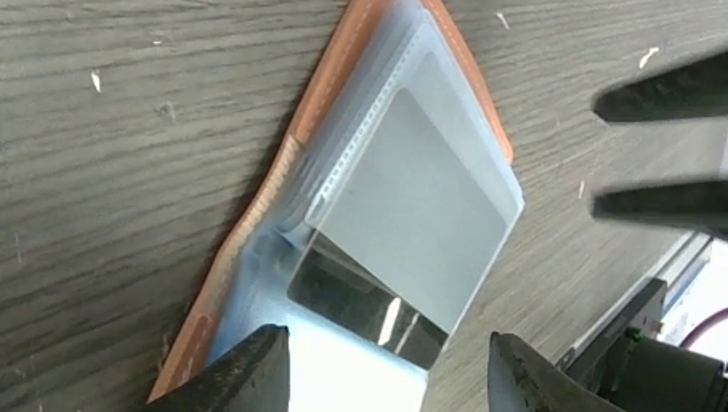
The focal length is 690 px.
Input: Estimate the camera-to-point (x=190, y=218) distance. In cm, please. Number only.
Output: 14.1
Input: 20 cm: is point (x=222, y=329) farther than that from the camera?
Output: no
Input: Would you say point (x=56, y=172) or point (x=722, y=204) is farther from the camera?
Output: point (x=722, y=204)
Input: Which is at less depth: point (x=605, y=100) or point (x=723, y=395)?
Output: point (x=605, y=100)
